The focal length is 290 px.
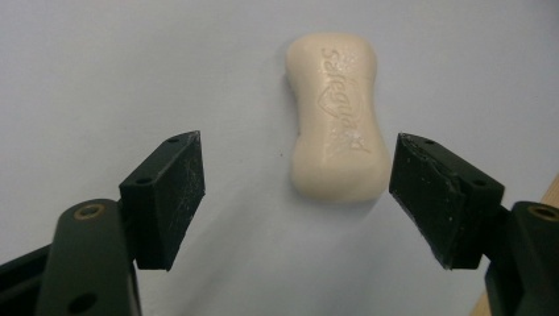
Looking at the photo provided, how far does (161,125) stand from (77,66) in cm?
6.3

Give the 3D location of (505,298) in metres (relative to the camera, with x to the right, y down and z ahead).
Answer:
(0.052, 0.032, 0.065)

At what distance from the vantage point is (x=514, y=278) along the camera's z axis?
0.06 m

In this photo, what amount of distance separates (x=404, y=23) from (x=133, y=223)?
204mm

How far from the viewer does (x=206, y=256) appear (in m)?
0.15

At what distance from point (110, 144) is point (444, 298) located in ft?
0.65

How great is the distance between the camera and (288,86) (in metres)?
0.17

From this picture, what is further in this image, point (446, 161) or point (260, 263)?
point (260, 263)

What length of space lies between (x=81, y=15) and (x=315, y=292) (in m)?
0.21

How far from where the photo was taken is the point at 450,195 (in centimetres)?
7.6

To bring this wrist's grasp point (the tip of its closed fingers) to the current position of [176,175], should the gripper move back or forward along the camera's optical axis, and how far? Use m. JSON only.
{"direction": "back", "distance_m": 0.023}

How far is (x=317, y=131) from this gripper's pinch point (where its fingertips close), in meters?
0.04

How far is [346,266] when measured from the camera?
150mm

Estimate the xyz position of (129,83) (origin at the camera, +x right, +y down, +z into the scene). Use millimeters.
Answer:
(-88, -44, 166)

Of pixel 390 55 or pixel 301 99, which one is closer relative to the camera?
pixel 301 99

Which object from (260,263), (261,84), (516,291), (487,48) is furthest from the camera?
(487,48)

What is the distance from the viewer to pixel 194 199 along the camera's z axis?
0.10 meters

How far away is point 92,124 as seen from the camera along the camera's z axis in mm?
158

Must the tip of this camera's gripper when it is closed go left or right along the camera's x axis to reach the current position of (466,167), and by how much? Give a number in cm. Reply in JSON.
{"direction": "right", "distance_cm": 4.7}

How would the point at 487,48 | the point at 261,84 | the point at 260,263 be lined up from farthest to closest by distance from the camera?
1. the point at 487,48
2. the point at 261,84
3. the point at 260,263

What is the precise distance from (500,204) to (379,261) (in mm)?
92

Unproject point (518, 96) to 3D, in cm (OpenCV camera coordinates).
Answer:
(15.9, -4.1, 18.8)

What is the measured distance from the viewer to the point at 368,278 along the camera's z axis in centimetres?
15.0

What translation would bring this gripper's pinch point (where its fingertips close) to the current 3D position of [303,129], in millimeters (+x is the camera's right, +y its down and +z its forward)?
(7, -10, 37)

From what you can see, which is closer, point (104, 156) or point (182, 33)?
point (104, 156)

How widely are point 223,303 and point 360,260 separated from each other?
74mm

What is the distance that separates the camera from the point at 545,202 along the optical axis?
16.9cm
